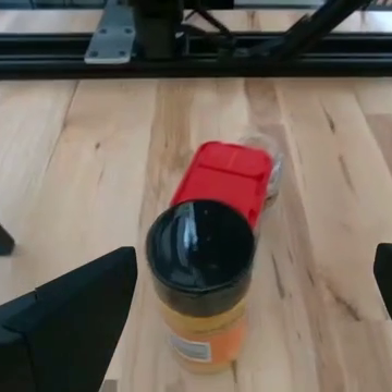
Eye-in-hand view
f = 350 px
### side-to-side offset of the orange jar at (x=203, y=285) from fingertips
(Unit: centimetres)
Just about 2.0 centimetres to the left.

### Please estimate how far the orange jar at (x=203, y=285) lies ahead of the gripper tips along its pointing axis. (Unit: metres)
0.014 metres ahead.

